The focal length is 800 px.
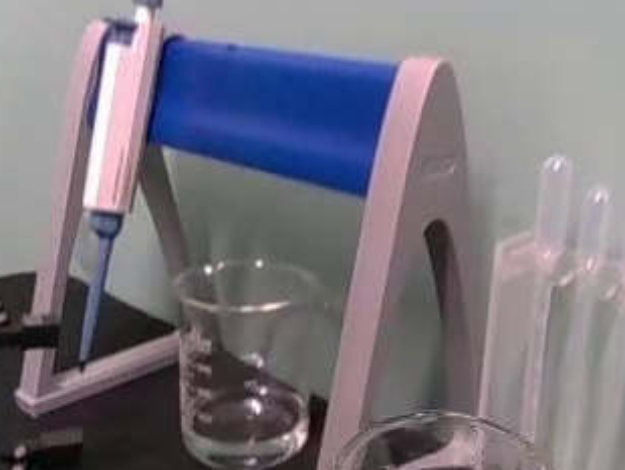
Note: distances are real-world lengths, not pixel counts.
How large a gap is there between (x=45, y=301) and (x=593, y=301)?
0.373 metres

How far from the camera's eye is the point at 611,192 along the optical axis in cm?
41.6

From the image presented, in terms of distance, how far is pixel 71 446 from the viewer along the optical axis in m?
0.361

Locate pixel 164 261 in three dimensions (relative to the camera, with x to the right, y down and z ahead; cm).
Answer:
(-13.2, 2.4, 74.0)

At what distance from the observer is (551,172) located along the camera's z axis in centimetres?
37.2

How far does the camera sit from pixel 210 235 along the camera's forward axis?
0.696 meters

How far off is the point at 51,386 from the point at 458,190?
0.355 metres

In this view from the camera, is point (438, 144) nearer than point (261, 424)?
Yes

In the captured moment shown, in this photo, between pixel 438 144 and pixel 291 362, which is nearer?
pixel 438 144

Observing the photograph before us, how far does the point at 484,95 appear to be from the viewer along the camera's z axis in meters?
0.462

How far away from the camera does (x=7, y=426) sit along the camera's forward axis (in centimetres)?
58.1

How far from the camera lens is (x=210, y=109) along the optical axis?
0.486 metres

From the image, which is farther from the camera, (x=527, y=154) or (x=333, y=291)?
(x=333, y=291)

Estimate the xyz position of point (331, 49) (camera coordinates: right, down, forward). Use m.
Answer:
(0.014, -0.125, 0.543)

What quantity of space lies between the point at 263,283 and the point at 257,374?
0.247 ft

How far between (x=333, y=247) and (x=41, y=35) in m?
0.412

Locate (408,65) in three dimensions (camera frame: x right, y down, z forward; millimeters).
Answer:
(47, -82, 385)

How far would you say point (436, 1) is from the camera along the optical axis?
473 mm

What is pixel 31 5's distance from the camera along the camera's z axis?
813 millimetres

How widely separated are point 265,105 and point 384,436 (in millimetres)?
319

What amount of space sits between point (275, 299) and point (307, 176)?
144mm
